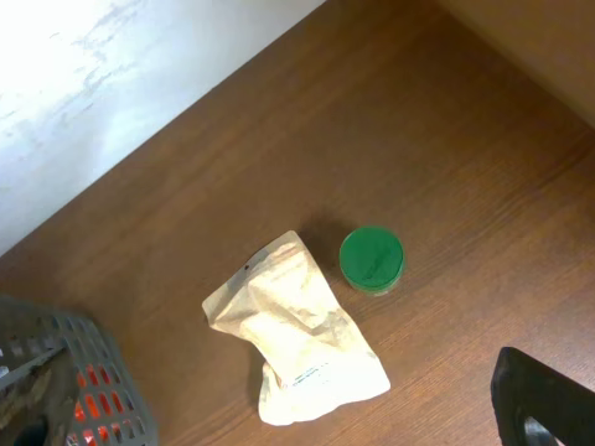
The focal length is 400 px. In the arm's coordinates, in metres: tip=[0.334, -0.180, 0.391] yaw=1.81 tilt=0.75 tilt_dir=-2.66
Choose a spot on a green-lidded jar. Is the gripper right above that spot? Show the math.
Green-lidded jar: pixel (372, 252)
Spot straight below the gripper: (363, 350)
Offset right in the picture ≈ 0.017 m
Offset up in the picture ≈ 0.098 m
Picture right, in the arm's axes = (cos(yaw), sin(yaw)) = (cos(1.81), sin(1.81)) = (-0.237, 0.972)
Picture up, in the arm's axes = (-sin(yaw), cos(yaw)) = (-0.972, -0.237)
Move = offset right * picture right + offset up * picture up = 0.017 * (-0.237, 0.972) + 0.098 * (-0.972, -0.237) = (-0.099, -0.007) m
New position = tip + move = (0.334, -0.180) + (-0.099, -0.007) = (0.235, -0.187) m
Distance to move = sqrt((-0.099)^2 + (-0.007)^2) = 0.099 m
Lined up (within 0.02 m)? 0.099 >= 0.02, so no
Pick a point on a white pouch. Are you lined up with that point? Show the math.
White pouch: pixel (273, 305)
Spot straight below the gripper: (363, 350)
Offset right in the picture ≈ -0.101 m
Offset up in the picture ≈ 0.050 m
Picture right, in the arm's axes = (cos(yaw), sin(yaw)) = (cos(1.81), sin(1.81)) = (-0.237, 0.972)
Picture up, in the arm's axes = (-sin(yaw), cos(yaw)) = (-0.972, -0.237)
Move = offset right * picture right + offset up * picture up = -0.101 * (-0.237, 0.972) + 0.050 * (-0.972, -0.237) = (-0.025, -0.110) m
New position = tip + move = (0.334, -0.180) + (-0.025, -0.110) = (0.309, -0.290) m
Distance to move = sqrt((-0.025)^2 + (-0.110)^2) = 0.113 m
Lined up (within 0.02 m)? 0.113 >= 0.02, so no
